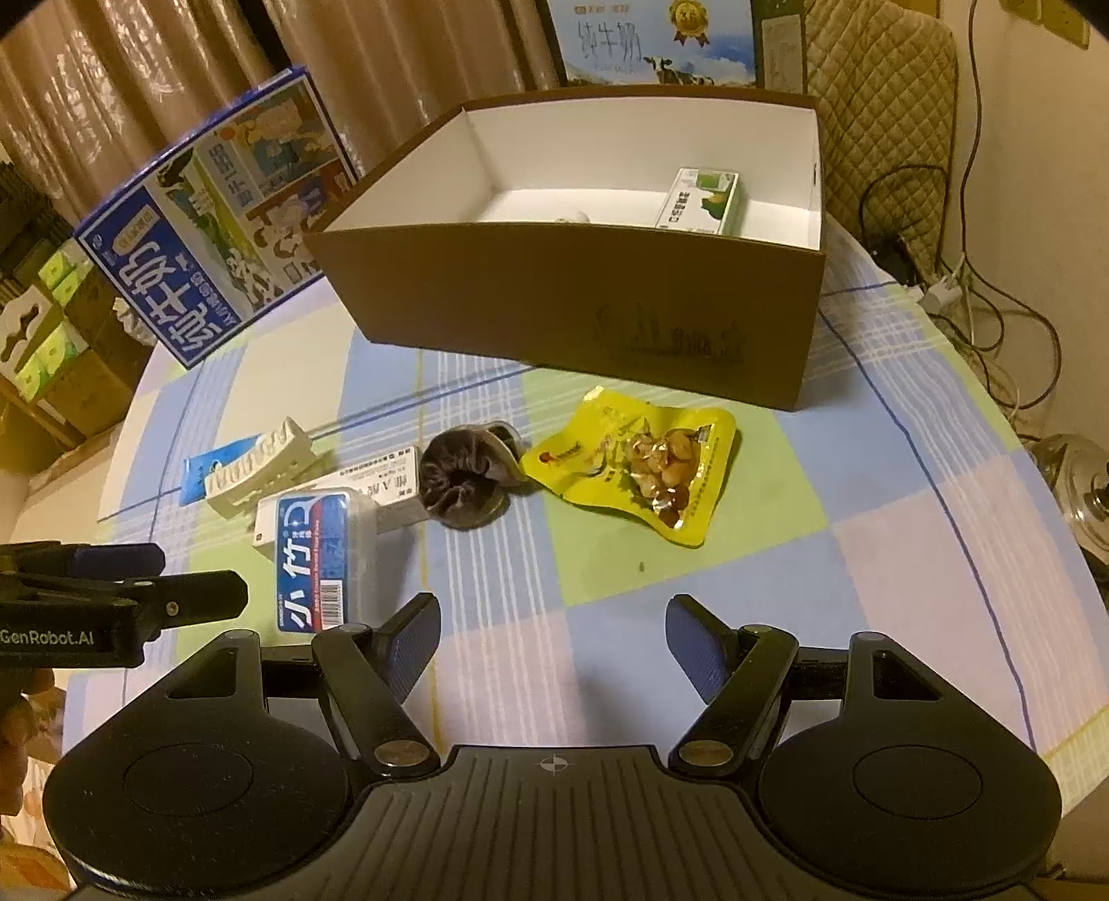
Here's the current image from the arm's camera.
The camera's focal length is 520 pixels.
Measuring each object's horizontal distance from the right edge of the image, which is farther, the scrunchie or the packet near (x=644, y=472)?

the scrunchie

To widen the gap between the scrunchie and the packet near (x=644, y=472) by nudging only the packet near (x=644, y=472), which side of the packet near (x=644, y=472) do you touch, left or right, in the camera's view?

left

